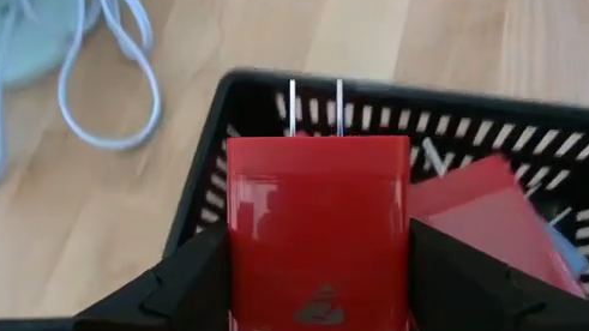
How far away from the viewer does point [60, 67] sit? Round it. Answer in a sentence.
Seen from the camera, point [60, 67] lies at a depth of 24 cm.
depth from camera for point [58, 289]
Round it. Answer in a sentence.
The distance between the lens and point [58, 289] is 19 cm.
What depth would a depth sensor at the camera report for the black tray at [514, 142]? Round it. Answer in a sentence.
The distance between the lens and the black tray at [514, 142] is 14 cm.
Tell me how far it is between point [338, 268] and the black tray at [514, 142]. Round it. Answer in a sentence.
Measured point to point, point [338, 268] and the black tray at [514, 142] are 9 cm apart.
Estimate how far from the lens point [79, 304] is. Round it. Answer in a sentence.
Looking through the camera, point [79, 304] is about 18 cm away.
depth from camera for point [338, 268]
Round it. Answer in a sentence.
Looking through the camera, point [338, 268] is about 9 cm away.
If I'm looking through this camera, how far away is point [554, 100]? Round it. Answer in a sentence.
Point [554, 100] lies at roughly 19 cm from the camera.
